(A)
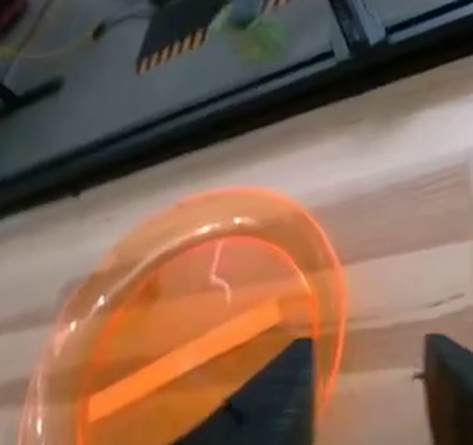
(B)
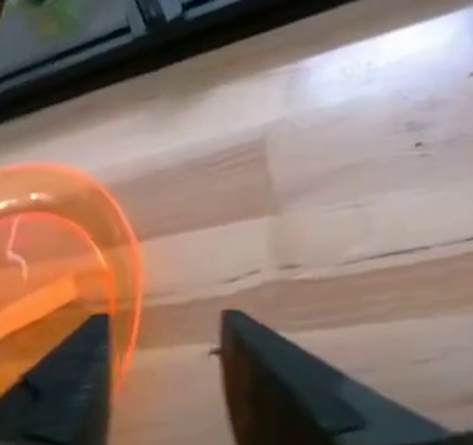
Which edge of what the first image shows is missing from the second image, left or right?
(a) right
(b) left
(b)
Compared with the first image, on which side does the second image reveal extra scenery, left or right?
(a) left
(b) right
(b)
